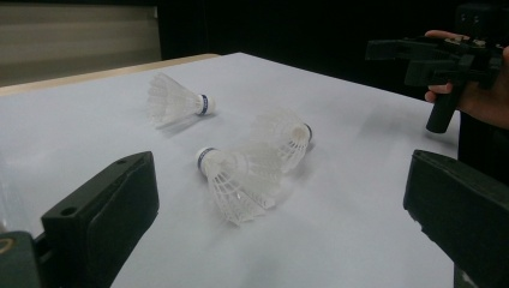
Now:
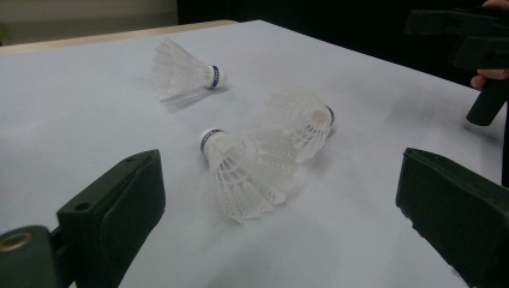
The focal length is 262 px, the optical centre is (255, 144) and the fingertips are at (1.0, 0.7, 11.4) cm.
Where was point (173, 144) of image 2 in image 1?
[172, 164]
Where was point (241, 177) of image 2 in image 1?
[235, 187]
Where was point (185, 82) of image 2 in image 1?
[178, 110]
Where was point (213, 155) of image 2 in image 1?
[210, 167]
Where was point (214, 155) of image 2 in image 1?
[211, 167]
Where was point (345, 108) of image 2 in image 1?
[321, 125]
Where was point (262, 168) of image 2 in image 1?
[252, 178]
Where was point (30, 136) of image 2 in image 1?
[40, 165]
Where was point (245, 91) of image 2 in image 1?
[232, 116]
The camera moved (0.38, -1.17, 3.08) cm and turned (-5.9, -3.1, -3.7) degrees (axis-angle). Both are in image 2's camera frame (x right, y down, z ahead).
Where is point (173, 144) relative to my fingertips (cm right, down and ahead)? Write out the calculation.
Match in image 1: (172, 164)
Lens distortion: small
With the camera's turn undone = (172, 164) rotated by (5.9, 3.1, 3.7) degrees = (187, 132)
Parallax in x = 187 - 173 = 14 px
Pixels from centre = 187 - 255 = -68 px
Depth = (focal length · move right - pixels from centre · move ahead) / parallax = (262 · 0.38 - (-68) · 3.08) / 14 = (99.56 - (-209.44)) / 14 = 309 / 14 = 22.1 cm
Right of the camera = (x - centre x) · depth / focal length = (173 - 255) · 22.1 / 262 = -6.9 cm
Down from the camera = (y - centre y) · depth / focal length = (144 - 144) · 22.1 / 262 = 0.0 cm
Offset = (right, down, depth) - fingertips = (-6.9, 0.0, 22.1) - (1.0, 0.7, 11.4) = (-7.9, -0.7, 10.7) cm
If I closed now, would that point be between the fingertips? no
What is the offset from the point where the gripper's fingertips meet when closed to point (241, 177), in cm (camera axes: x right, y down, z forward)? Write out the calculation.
Match in image 1: (235, 187)
Lens distortion: small
With the camera's turn undone = (235, 187) rotated by (5.9, 3.1, 3.7) degrees = (248, 159)
Parallax in y = 159 - 177 = -18 px
Pixels from centre = 159 - 144 = 15 px
Depth = (focal length · move down - pixels from centre · move ahead) / parallax = (262 · (-1.17) - 15 · 3.08) / (-18) = (-306.54 - 46.2) / (-18) = -352.74 / (-18) = 19.6 cm
Right of the camera = (x - centre x) · depth / focal length = (241 - 255) · 19.6 / 262 = -1.0 cm
Down from the camera = (y - centre y) · depth / focal length = (177 - 144) · 19.6 / 262 = 2.5 cm
Offset = (right, down, depth) - fingertips = (-1.0, 2.5, 19.6) - (1.0, 0.7, 11.4) = (-2.0, 1.8, 8.2) cm
If I closed now, would that point be between the fingertips? no
